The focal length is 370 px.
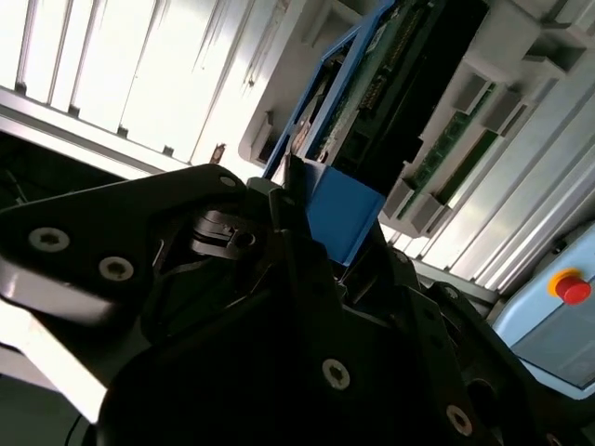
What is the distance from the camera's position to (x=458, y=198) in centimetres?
37.2

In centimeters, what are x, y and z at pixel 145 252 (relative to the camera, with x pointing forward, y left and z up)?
(7.5, 3.1, -0.6)

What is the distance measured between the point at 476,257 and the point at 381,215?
13.4 cm

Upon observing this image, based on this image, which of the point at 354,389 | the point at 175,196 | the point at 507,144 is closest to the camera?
the point at 354,389

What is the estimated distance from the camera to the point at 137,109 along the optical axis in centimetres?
30.4

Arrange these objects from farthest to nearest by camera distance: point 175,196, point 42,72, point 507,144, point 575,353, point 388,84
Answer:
1. point 575,353
2. point 507,144
3. point 42,72
4. point 388,84
5. point 175,196

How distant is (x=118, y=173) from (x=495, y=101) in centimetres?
33.7

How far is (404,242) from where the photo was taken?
0.391 m

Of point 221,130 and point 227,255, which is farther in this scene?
point 221,130

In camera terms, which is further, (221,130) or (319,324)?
(221,130)

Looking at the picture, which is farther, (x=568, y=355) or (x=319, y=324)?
(x=568, y=355)

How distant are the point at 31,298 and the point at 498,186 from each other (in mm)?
398

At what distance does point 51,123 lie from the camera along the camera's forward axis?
11.88 inches

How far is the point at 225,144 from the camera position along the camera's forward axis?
327 millimetres

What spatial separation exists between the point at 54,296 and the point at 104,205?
2.4 cm

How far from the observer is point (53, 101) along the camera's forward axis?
29.5cm

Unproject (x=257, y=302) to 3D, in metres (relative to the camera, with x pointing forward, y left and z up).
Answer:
(0.082, 0.009, -0.018)

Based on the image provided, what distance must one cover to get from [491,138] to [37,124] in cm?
38.9

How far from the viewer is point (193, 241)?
0.104 metres

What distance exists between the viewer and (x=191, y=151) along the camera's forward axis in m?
0.326

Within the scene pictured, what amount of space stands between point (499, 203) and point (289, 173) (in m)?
0.320

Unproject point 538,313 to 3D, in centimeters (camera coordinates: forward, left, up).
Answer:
(41.0, -27.3, -10.4)

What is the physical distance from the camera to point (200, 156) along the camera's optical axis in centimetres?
32.9
